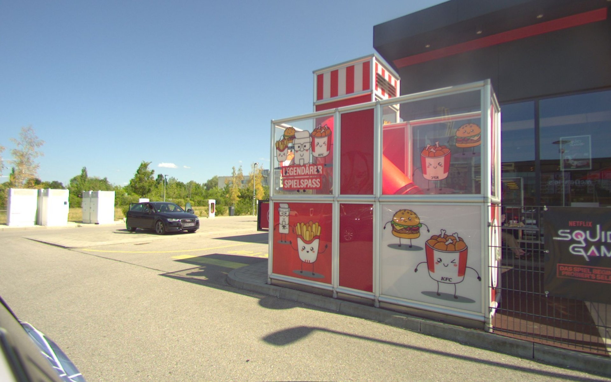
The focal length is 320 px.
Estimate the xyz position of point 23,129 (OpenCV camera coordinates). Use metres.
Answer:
(-29.36, -6.21, 33.65)

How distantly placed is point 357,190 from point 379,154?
542 mm

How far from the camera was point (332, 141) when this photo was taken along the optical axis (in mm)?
4450

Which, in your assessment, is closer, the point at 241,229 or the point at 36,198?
the point at 241,229

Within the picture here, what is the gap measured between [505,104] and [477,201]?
1.46 metres

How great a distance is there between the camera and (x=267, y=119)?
483 centimetres

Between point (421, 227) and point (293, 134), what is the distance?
2.28 metres

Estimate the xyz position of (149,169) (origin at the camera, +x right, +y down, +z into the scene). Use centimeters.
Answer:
(-1729, -231, 3630)

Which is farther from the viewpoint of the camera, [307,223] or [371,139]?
[307,223]

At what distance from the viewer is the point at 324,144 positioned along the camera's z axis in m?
4.51

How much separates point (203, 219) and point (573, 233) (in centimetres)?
3145

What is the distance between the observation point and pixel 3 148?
34.6 metres

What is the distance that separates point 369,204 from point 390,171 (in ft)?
1.62

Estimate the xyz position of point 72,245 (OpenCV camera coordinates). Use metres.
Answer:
(-7.02, 1.68, 9.77)

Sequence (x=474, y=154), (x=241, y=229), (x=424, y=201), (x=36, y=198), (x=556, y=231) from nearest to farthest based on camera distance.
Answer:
(x=556, y=231) < (x=424, y=201) < (x=474, y=154) < (x=241, y=229) < (x=36, y=198)

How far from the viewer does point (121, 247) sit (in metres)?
9.96

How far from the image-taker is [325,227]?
437 cm

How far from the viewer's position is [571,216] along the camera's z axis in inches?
110

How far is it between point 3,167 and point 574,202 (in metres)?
46.9

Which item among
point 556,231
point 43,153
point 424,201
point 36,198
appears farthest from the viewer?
point 43,153

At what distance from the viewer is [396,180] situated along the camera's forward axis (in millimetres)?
4147

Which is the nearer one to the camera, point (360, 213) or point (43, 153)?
point (360, 213)

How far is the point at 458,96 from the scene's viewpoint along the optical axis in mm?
3732
